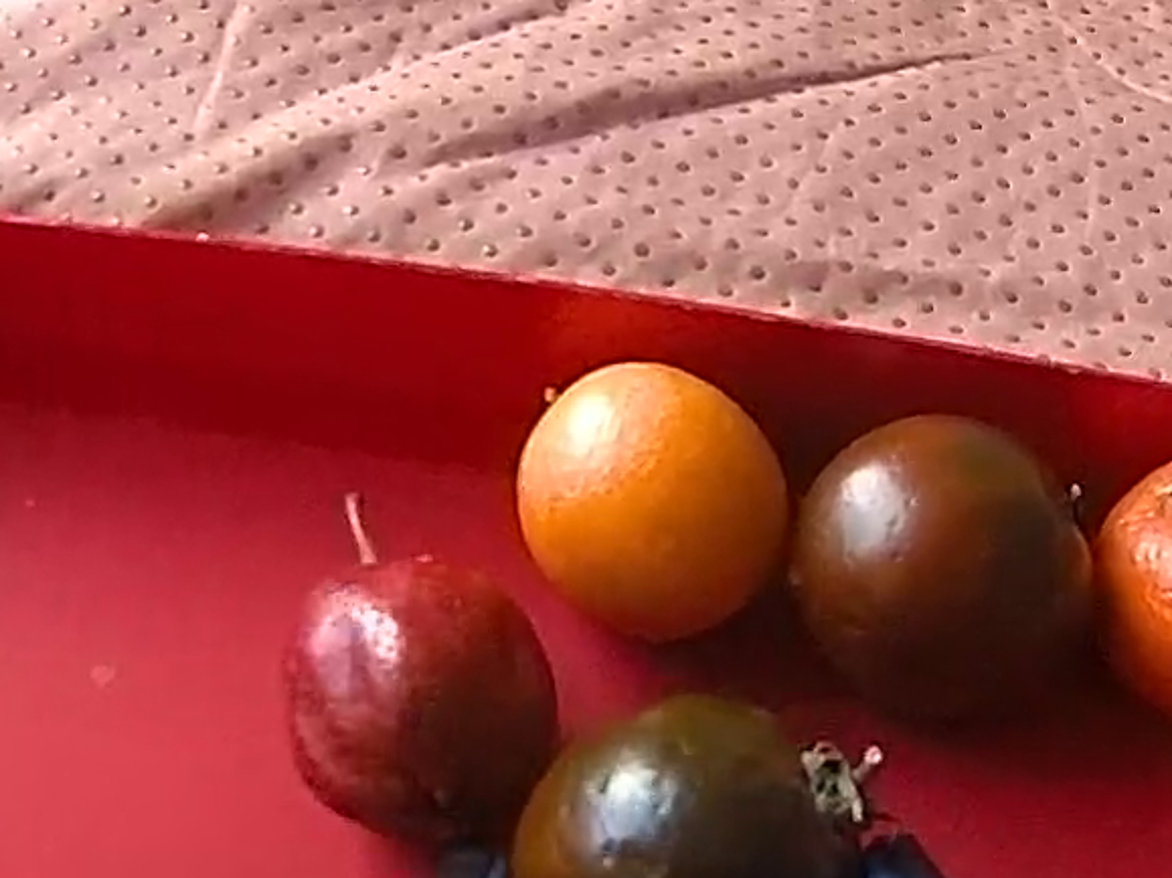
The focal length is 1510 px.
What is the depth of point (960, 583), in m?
0.18
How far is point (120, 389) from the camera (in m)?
0.21
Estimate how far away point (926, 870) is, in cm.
13.6
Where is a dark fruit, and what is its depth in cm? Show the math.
Location: (938, 569)
Endpoints: (842, 456), (1040, 683)
Size in the image = sqrt((1040 - 842)^2 + (683 - 456)^2) = 301 px
Actual size ≈ 3.8 cm
Distance from the camera = focal length * actual size / size in the image = 1510 * 3.8 / 301 = 19.1 cm
